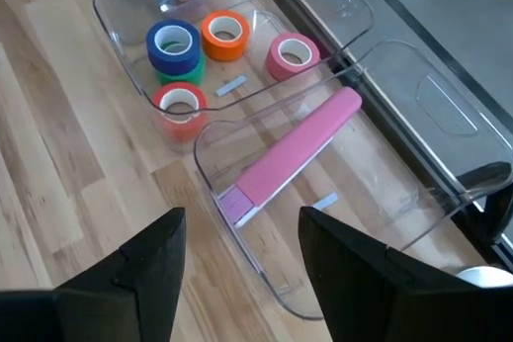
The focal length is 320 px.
Which way, up or down in the wrist camera picture, should the jaws move so they point straight at the blue roll located at (174,61)?
up
Should the gripper go up or down in the onboard camera view so it's aimed squarely at the green roll located at (194,76)?
up
Teleop check — nudging the hand 100 mm forward, would it still be short of the blue roll located at (174,61)?
yes
Is the green roll located at (194,76) on the gripper's right or left side?
left
Is the green roll located at (194,76) still farther away than 600 mm along the line the tool tip is pointing?
no
